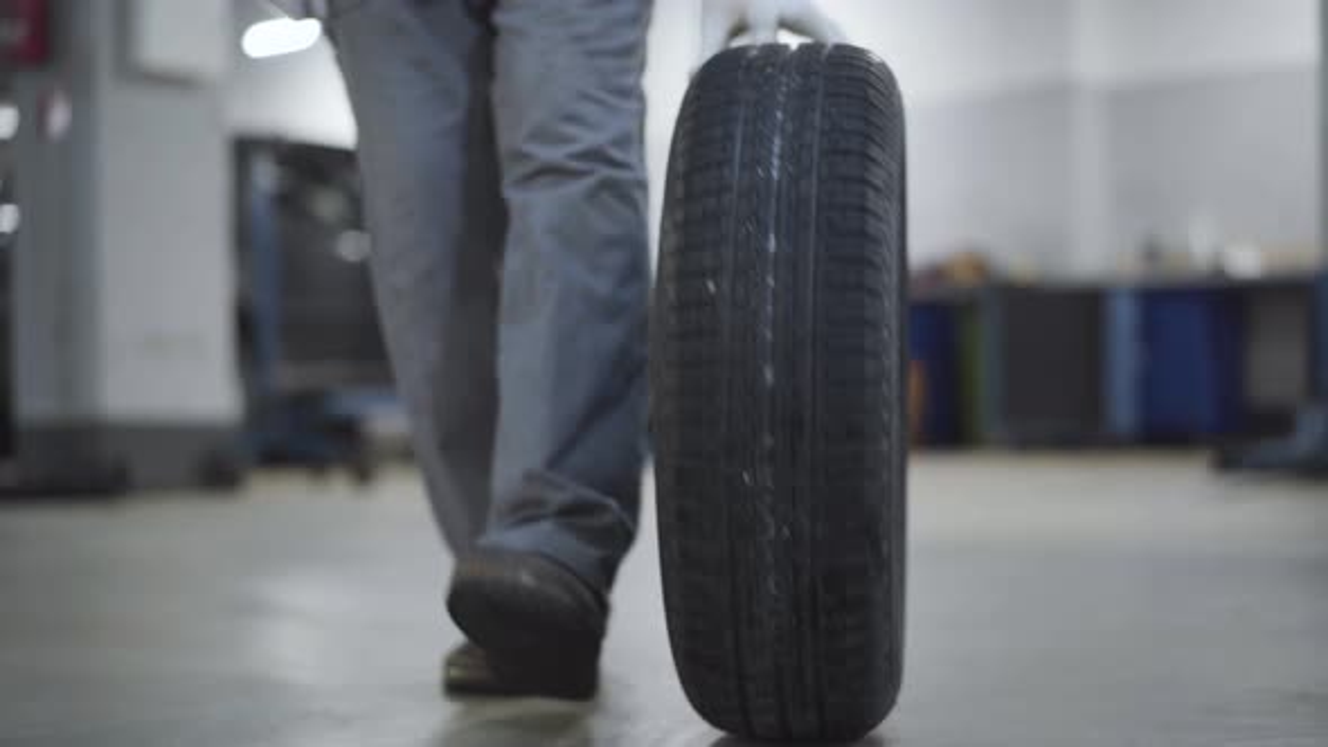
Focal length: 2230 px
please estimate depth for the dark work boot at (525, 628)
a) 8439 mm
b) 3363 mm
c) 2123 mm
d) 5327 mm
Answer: c) 2123 mm
